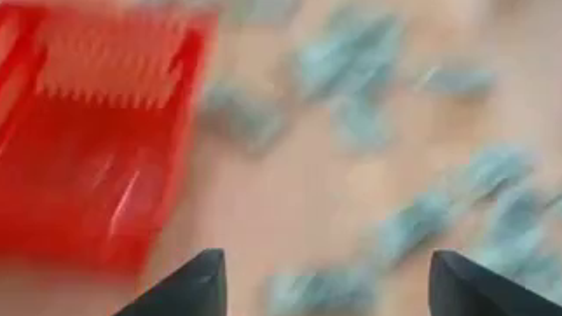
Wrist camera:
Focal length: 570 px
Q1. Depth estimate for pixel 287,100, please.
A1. Approximately 11.5 inches.

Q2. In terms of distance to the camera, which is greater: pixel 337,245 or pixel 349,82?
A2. Pixel 349,82 lies farther out.

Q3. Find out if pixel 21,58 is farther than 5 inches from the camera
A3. yes

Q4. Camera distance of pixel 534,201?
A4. I'd say 10.7 inches.

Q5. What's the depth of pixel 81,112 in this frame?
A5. Roughly 10.3 inches from the viewpoint.

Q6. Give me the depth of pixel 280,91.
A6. Somewhere near 11.6 inches.

